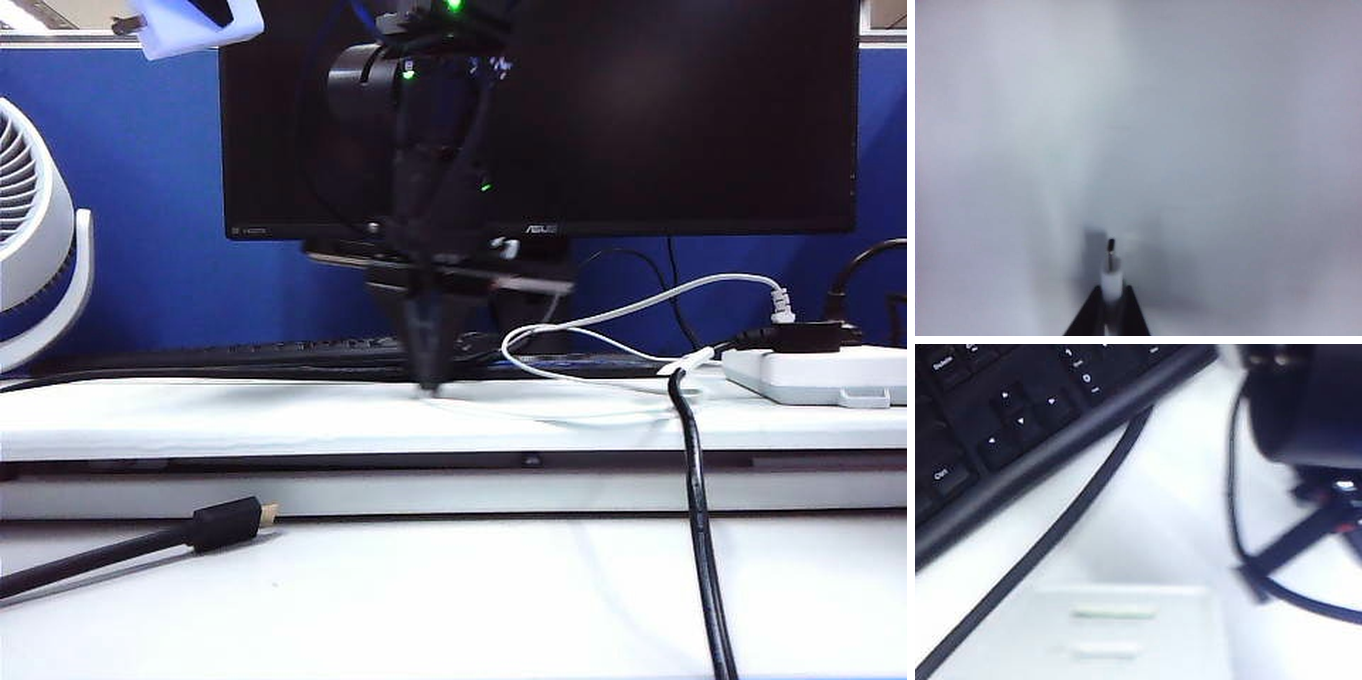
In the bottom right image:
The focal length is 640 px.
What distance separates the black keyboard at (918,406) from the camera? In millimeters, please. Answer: Its depth is about 362 millimeters.
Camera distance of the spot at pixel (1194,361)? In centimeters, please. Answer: I'd say 34.7 centimeters.
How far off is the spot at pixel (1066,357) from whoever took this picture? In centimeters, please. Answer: About 35.3 centimeters from the camera.
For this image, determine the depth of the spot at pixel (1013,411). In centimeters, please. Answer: Around 35.3 centimeters.
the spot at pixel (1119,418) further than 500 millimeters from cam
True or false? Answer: False
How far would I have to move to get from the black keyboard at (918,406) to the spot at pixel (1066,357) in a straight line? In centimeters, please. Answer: Roughly 8.6 centimeters in a straight line.
